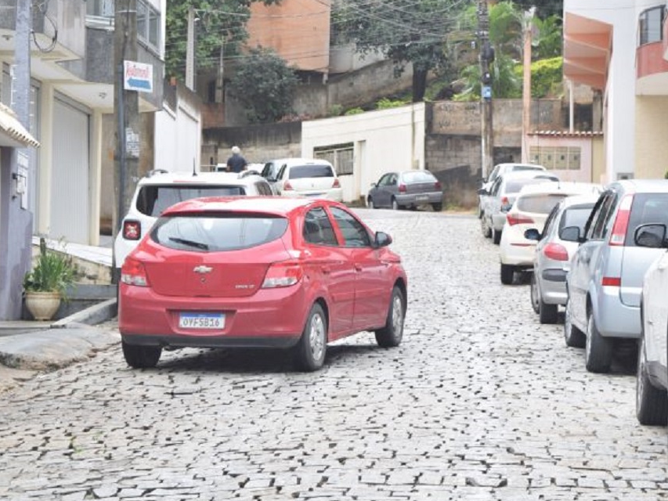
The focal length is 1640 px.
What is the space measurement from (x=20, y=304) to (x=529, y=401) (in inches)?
480

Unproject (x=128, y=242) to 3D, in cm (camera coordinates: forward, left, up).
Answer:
(2141, 268, 11)

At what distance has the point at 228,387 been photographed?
14.0 meters

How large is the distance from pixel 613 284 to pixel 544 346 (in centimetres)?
311

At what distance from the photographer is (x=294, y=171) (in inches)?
1823

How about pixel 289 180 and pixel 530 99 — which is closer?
pixel 289 180

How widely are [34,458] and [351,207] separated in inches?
1987

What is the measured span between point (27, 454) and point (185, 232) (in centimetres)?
478

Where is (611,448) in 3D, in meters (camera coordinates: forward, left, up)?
(10.63, -1.79, -1.28)

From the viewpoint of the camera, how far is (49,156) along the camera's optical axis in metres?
32.4

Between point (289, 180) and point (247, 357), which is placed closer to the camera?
point (247, 357)

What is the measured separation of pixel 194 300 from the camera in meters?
14.8

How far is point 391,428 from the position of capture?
11.4m

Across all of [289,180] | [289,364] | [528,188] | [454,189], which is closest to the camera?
[289,364]

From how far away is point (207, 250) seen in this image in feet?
49.2

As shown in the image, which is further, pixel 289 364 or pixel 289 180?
pixel 289 180

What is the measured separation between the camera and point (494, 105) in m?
61.6

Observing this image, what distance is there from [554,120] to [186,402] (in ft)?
166

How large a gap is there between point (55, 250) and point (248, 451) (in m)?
17.7

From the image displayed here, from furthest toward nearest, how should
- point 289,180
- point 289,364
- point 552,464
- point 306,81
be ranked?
1. point 306,81
2. point 289,180
3. point 289,364
4. point 552,464

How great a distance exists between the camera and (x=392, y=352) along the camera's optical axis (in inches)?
666

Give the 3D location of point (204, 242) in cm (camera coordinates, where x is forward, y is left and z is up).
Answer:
(1511, 119, 8)

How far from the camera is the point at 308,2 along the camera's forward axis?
70707 mm
